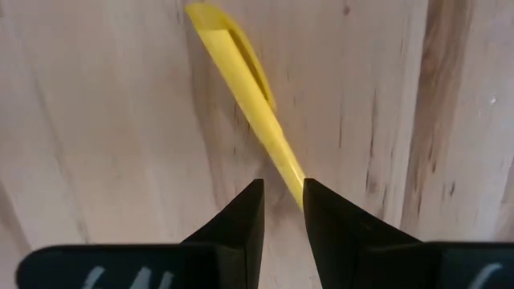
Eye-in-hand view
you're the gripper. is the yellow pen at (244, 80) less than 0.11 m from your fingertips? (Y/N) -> Y
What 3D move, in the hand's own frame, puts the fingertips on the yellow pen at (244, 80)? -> left 0.018 m, up 0.042 m, forward 0.016 m
